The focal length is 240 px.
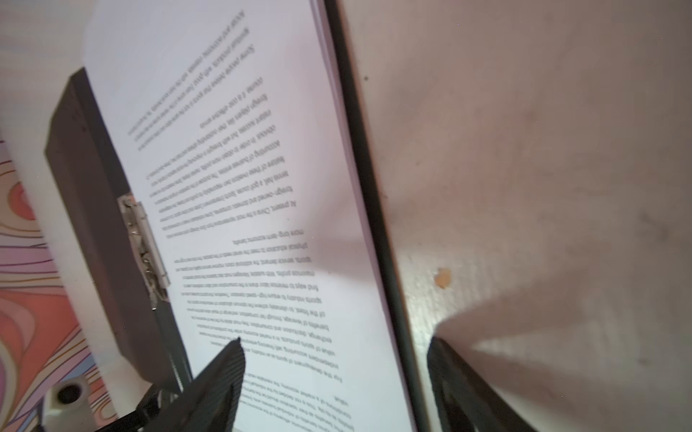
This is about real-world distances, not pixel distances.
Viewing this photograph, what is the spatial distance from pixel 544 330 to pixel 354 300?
0.07m

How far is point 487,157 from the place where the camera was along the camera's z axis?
72 millimetres

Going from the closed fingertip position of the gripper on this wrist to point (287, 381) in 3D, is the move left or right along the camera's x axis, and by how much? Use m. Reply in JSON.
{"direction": "left", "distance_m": 0.029}

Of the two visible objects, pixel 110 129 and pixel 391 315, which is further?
pixel 110 129

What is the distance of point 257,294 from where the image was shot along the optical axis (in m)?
0.15

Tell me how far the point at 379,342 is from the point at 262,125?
0.11 metres

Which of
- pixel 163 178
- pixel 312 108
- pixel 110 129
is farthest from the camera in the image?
pixel 110 129

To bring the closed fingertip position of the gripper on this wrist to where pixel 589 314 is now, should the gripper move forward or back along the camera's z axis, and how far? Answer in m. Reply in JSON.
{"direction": "back", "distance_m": 0.026}

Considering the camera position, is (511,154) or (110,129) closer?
(511,154)

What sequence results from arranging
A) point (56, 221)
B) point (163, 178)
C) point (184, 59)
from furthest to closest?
point (56, 221) → point (163, 178) → point (184, 59)

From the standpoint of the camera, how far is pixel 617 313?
6.5cm

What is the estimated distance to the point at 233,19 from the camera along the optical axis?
0.342 feet

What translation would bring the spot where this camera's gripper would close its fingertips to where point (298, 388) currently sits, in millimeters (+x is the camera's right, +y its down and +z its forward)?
(-21, 50, 56)

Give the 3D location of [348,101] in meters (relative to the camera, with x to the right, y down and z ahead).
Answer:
(0.005, -0.040, 0.090)

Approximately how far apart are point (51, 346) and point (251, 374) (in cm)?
71.6

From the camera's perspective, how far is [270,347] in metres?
0.15

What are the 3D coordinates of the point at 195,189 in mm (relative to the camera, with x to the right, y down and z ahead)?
(-86, -15, 151)

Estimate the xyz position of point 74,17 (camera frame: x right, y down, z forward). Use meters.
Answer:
(-0.203, -0.146, 0.189)

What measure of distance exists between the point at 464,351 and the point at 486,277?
30 mm

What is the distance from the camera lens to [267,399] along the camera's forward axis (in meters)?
0.17

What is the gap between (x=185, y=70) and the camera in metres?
0.13

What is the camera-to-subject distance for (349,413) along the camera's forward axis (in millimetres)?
131

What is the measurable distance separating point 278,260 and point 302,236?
0.02 metres

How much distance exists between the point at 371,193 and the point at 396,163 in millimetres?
14

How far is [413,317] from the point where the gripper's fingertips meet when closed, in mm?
36

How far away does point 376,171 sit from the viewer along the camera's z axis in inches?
3.60

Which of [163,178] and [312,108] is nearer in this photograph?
[312,108]
